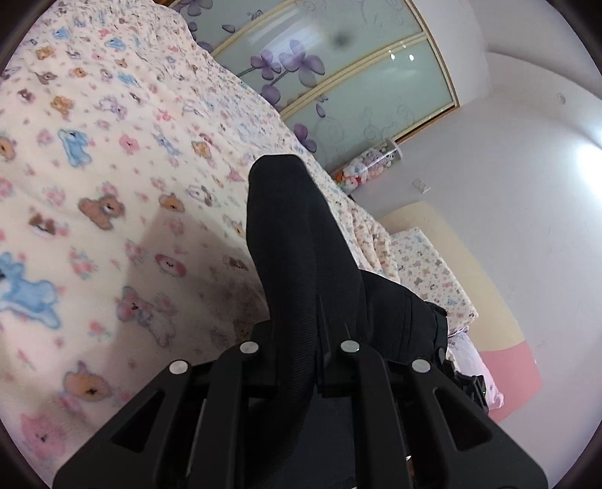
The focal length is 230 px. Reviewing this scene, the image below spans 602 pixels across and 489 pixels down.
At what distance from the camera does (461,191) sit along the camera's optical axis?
1.384m

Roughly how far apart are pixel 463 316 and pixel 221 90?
4.263 feet

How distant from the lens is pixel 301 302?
0.323 ft

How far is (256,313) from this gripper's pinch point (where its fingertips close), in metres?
0.094

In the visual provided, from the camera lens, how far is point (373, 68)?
60.69 inches

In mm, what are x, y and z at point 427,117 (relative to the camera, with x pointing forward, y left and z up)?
(1904, -1347, 1363)

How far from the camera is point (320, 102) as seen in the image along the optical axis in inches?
68.68

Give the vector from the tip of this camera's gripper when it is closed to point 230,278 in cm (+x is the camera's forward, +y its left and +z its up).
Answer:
(7.6, 6.5, 0.4)

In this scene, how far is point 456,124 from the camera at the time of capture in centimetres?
171.0

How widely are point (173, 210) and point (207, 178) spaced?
0.298ft

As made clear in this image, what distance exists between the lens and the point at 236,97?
0.703 metres

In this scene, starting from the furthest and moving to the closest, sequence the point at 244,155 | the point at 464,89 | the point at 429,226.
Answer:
the point at 464,89, the point at 429,226, the point at 244,155

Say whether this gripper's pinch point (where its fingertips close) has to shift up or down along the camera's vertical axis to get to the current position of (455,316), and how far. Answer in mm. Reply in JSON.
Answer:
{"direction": "down", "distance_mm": 278}

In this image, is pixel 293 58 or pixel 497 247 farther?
pixel 293 58

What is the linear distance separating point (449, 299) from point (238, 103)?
3.939ft

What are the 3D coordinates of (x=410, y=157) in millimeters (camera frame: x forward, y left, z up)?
(1888, -1036, 837)

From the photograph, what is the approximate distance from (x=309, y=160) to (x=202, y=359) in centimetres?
100.3

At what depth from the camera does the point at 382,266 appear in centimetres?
102.0

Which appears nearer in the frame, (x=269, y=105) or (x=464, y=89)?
(x=269, y=105)

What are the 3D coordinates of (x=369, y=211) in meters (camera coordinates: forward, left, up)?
(1.850, -0.572, 0.288)

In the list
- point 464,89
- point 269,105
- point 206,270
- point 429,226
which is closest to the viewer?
point 206,270

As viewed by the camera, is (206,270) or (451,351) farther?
(451,351)

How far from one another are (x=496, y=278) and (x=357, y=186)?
146.6 cm

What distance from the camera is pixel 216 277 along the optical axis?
19.2 cm

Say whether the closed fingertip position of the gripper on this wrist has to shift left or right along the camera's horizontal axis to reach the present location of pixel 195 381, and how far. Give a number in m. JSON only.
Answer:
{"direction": "left", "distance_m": 0.036}

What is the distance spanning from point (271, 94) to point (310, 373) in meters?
2.060

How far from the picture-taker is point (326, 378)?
68 millimetres
